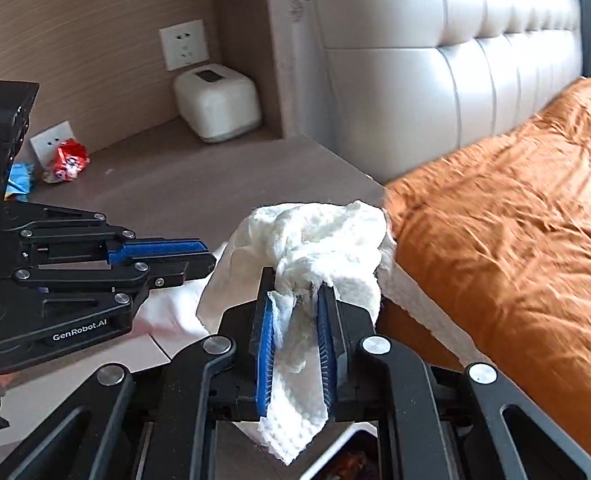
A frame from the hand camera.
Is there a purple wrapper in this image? no
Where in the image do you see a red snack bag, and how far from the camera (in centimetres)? (68, 162), 48.2 cm
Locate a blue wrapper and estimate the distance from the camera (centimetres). (20, 182), 46.0 cm
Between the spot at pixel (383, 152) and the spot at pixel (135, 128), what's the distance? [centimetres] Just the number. 51.6
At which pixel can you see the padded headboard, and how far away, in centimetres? (455, 41), 67.6 cm
